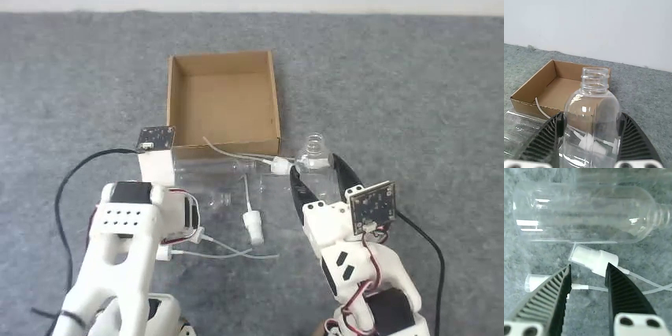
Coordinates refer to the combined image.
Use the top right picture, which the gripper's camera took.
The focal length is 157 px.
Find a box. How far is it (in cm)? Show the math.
Pixel: (558, 87)
Opposite edges: (525, 113), (579, 64)
Span in pixels = sqrt((579 - 525)^2 + (113 - 64)^2) = 73 px
Actual span: about 16.7 cm
Distance = focal length * actual span / span in pixels = 157 * 16.7 / 73 = 35.9 cm
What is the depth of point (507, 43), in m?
0.610
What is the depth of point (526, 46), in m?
0.586
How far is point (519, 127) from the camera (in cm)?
29.0
